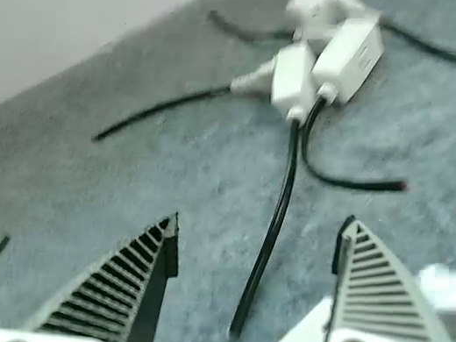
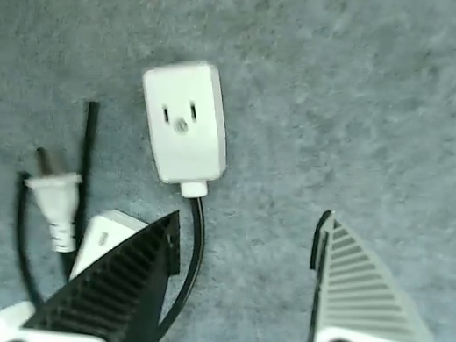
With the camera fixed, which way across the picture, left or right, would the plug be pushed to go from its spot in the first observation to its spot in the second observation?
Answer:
Left
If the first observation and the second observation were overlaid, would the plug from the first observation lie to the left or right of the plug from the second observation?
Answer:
Right
